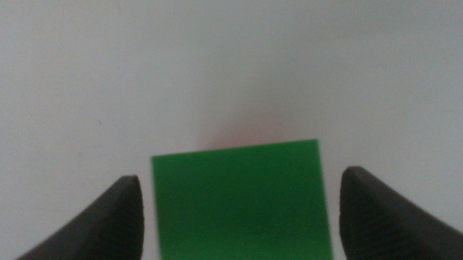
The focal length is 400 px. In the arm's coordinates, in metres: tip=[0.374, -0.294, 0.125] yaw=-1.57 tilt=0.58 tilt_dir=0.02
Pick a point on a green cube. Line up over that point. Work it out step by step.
Green cube: at (241, 201)
Where the gripper would land: (248, 198)
Gap right in the picture: about -0.002 m
Gap up in the picture: about -0.001 m
Picture right, in the arm's axes = (cos(yaw), sin(yaw)) = (cos(-1.57), sin(-1.57)) = (0.001, -1.000)
Picture up, in the arm's axes = (-sin(yaw), cos(yaw)) = (1.000, 0.001)
Move = gap right * picture right + gap up * picture up = -0.002 * (0.001, -1.000) + (-0.001) * (1.000, 0.001) = (-0.001, 0.002) m
Goal = tip + move = (0.374, -0.294) + (-0.001, 0.002) = (0.373, -0.292) m
Distance to move = sqrt((-0.001)^2 + 0.002^2) = 0.002 m
Already lined up (within 0.02 m)? 0.002 < 0.02, so yes
